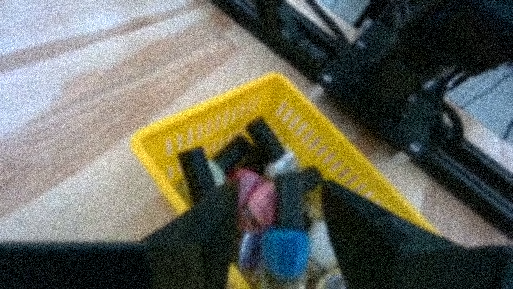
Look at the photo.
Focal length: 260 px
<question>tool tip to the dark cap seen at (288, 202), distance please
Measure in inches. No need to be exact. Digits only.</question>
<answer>1</answer>
